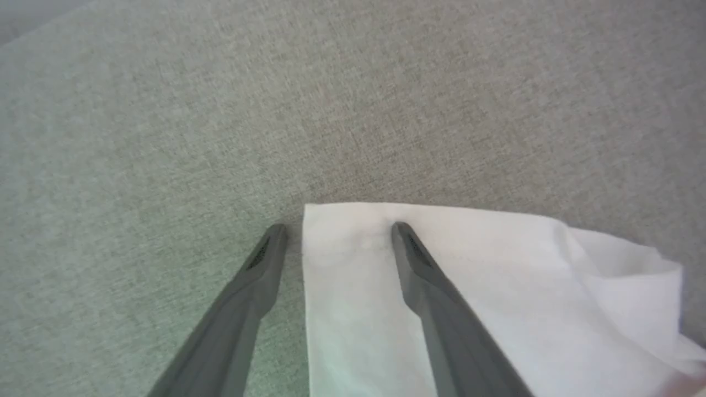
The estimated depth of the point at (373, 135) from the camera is 0.101 m.
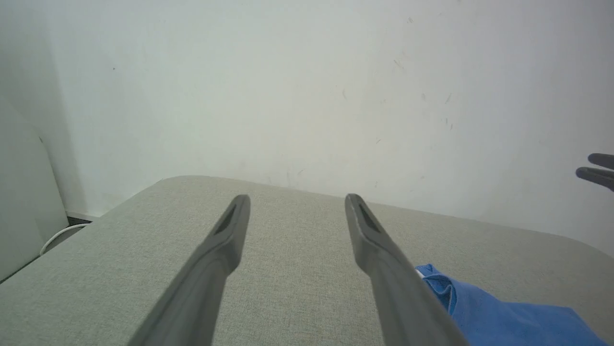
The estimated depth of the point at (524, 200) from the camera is 0.692 m.
